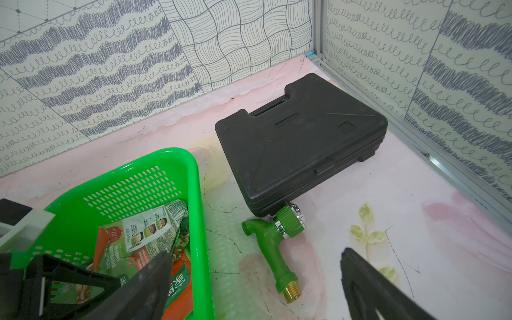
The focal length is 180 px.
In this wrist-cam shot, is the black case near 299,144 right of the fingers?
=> Yes.
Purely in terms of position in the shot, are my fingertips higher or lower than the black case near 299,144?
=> Lower.
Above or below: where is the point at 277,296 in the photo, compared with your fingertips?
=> Below.
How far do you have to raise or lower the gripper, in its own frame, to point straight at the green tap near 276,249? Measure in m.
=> Down 0.115 m.
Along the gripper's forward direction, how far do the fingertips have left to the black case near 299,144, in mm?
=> 182 mm.
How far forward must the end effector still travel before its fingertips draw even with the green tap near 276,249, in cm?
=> 9.4 cm.
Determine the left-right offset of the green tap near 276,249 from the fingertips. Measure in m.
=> Right 0.029 m.
